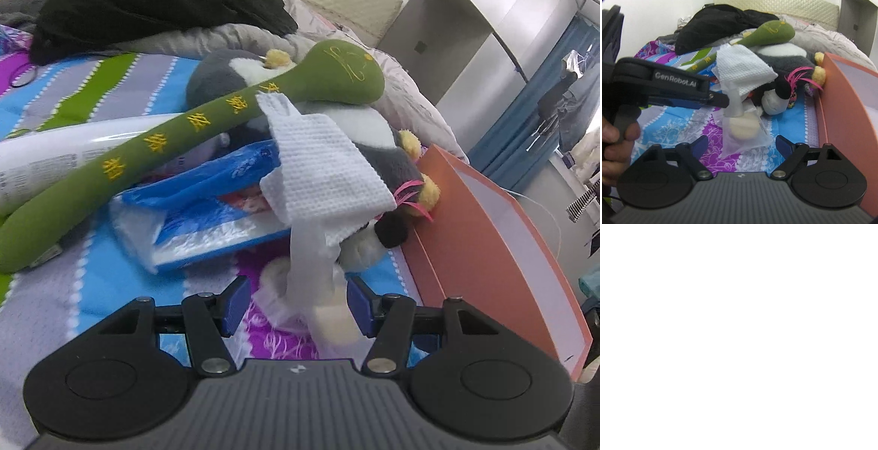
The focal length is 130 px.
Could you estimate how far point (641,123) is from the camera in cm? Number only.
21.2

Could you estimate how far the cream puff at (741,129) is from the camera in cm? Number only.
19.6

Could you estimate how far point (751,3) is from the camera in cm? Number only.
134.2

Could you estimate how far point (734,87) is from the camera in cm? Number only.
22.2

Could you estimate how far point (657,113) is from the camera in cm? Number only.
24.9

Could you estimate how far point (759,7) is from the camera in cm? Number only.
135.1

